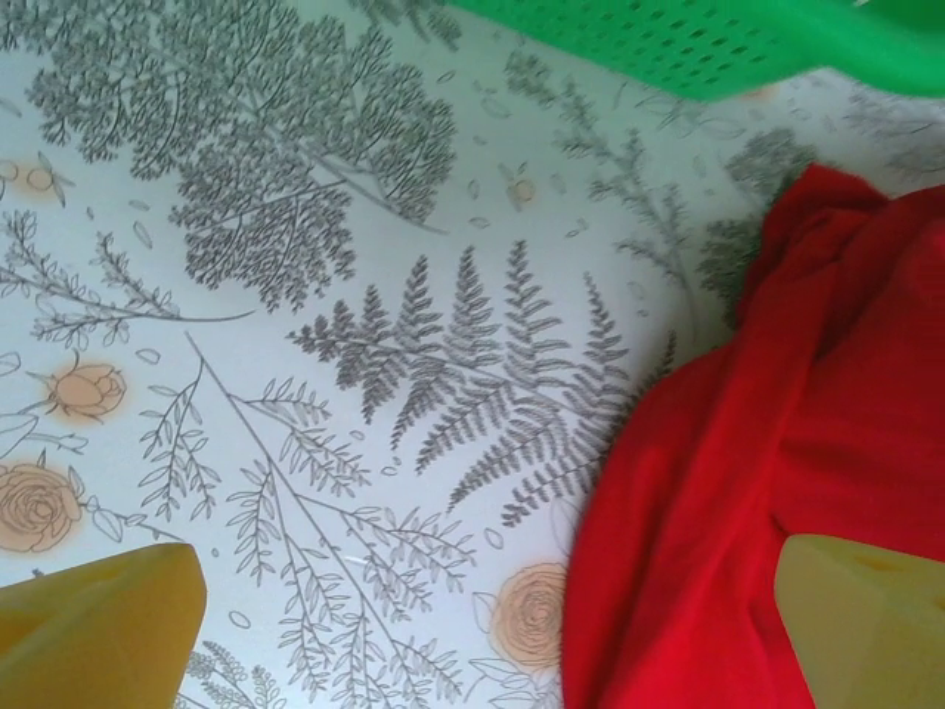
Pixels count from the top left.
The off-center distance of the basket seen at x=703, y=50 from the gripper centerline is 7 cm right.
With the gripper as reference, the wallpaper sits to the left.
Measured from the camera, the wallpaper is 20 cm away.
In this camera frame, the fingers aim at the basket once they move up.
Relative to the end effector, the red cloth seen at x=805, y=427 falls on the right.
